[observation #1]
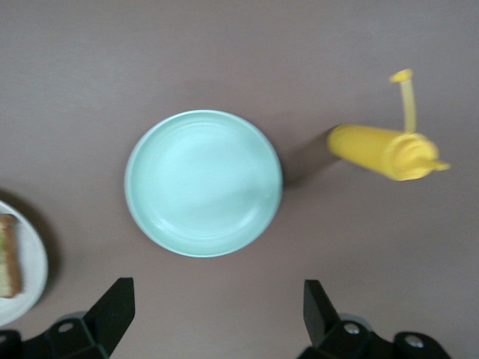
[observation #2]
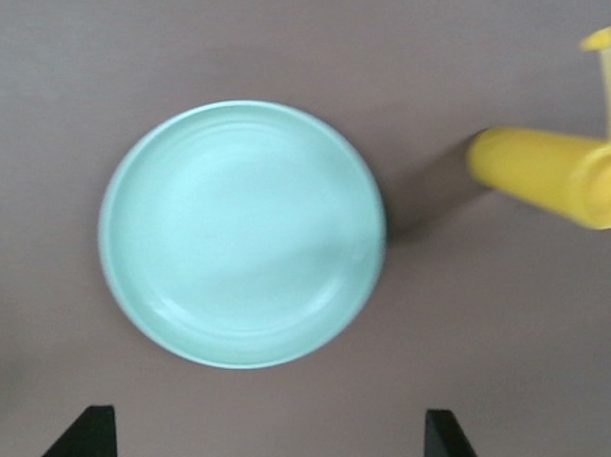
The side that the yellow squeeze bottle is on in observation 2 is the right.
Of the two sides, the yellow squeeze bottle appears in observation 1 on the right.
